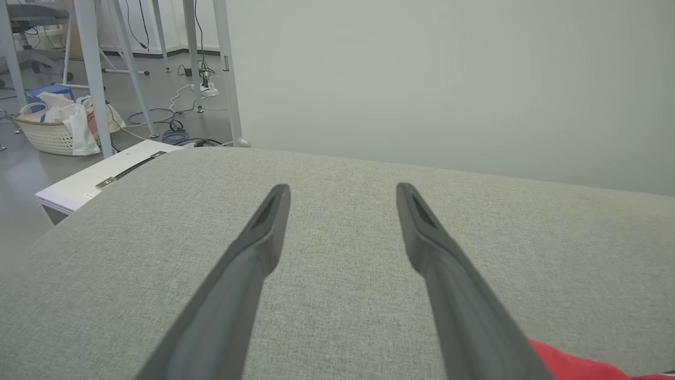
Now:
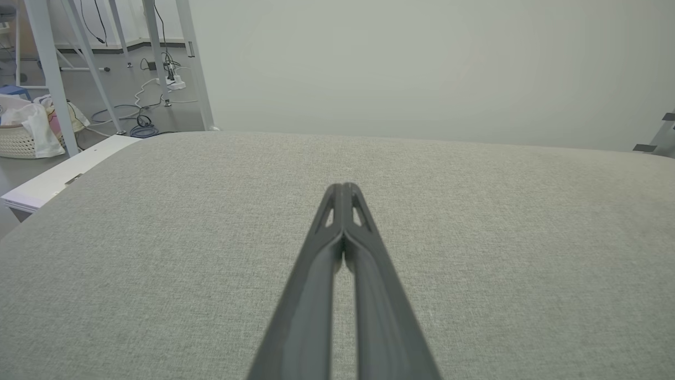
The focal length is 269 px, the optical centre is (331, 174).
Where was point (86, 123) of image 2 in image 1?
[122, 125]
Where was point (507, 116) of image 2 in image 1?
[548, 148]
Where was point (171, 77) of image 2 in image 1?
[205, 84]
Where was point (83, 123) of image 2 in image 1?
[119, 125]
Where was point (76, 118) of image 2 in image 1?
[113, 119]
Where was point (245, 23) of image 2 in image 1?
[280, 41]
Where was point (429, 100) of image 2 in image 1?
[463, 126]
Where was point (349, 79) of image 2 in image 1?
[380, 101]
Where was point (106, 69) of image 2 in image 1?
[146, 73]
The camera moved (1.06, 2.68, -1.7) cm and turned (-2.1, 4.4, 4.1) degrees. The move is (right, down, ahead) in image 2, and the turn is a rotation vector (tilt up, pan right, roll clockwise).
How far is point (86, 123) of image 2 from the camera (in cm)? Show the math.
Same point in image 1: (122, 125)
Lens distortion: too large to triangulate
Depth by eye ≈ 111.6 cm
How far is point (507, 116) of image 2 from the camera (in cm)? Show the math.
Same point in image 1: (548, 148)
Lens distortion: small
With the camera's turn undone = (548, 148) rotated by (2.1, -4.4, -4.1) degrees = (514, 126)
Disparity in y = 126 − 116 = 10 px
Pixels from centre = 126 − 174 = -48 px
Depth = (focal length × move down − pixels from centre × move ahead) / disparity = (269 × 2.68 − (-48) × (-1.7)) / 10 = (720.92 − 81.6) / 10 = 639.32 / 10 = 63.9 cm
